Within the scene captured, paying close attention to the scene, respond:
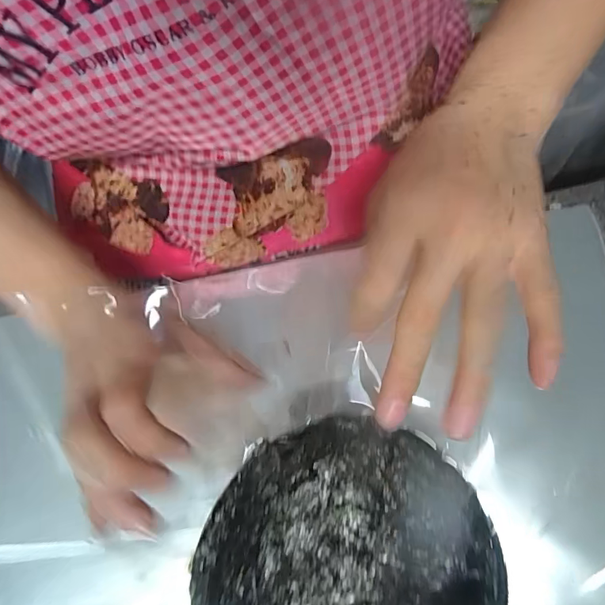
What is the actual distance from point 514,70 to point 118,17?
17.9 centimetres

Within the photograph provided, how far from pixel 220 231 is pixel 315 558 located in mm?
238

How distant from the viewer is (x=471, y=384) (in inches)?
6.66

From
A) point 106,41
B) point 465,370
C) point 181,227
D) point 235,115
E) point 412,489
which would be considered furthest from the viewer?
point 181,227

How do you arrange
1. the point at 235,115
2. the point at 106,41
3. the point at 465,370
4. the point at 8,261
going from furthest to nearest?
the point at 8,261 → the point at 235,115 → the point at 106,41 → the point at 465,370

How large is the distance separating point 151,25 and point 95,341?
0.550 ft

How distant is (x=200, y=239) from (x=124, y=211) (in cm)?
7.5

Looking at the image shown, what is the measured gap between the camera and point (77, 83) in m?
0.227

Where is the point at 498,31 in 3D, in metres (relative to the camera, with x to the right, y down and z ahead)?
(0.098, -0.132, 0.215)

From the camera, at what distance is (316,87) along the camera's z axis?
0.242m

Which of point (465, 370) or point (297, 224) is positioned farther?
point (297, 224)

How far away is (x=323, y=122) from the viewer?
0.891ft

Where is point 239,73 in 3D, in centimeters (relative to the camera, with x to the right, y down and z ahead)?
(-2.8, -10.7, 21.9)

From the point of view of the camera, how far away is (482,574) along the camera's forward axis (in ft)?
0.805

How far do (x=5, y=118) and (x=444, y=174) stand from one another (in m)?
0.225

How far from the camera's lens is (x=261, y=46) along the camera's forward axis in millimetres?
212

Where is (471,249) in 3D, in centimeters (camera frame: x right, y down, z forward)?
(7.3, -2.1, 18.0)

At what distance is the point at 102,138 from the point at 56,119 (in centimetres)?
2.1

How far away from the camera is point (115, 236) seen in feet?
1.184

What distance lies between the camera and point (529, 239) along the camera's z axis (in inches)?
7.29

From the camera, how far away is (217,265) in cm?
35.4

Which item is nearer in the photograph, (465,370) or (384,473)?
(465,370)

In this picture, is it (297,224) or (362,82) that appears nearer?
(362,82)
